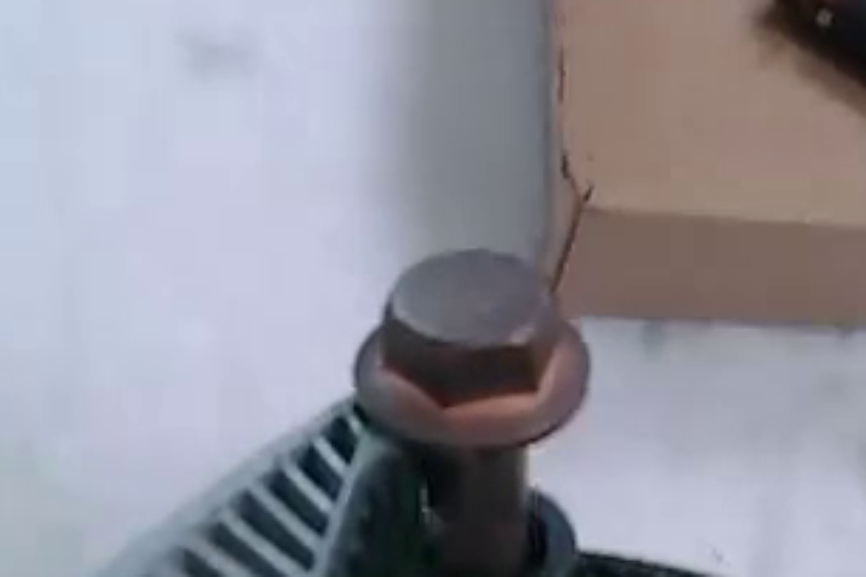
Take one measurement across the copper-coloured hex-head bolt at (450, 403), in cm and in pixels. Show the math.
Physical size ~ 1.8 cm
Edge pixels: (358, 372), (543, 436)
Apparent size = sqrt((543 - 358)**2 + (436 - 372)**2) = 196 px
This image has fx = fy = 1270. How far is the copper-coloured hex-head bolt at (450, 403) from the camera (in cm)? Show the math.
Distance = focal length * physical size / apparent size = 1270 * 1.8 / 196 = 11.7 cm
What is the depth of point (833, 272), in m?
0.218
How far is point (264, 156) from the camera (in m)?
0.245
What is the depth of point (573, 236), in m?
0.210
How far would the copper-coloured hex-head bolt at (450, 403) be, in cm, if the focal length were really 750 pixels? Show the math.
Distance = focal length * physical size / apparent size = 750 * 1.8 / 196 = 6.9 cm
